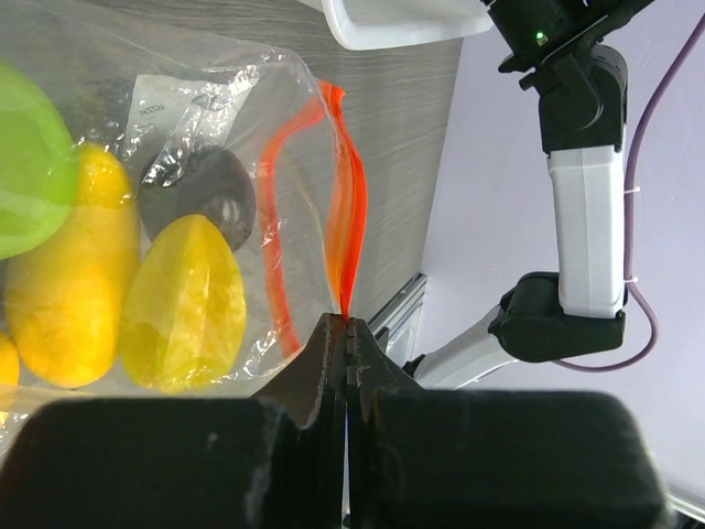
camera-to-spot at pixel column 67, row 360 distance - 21 cm
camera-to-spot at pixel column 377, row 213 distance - 62 cm
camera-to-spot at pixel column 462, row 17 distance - 40 cm
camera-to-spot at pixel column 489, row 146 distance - 79 cm
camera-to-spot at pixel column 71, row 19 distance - 21 cm
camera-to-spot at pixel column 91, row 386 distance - 22 cm
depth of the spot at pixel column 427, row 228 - 91 cm
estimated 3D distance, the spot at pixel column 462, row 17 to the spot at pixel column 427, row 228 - 54 cm
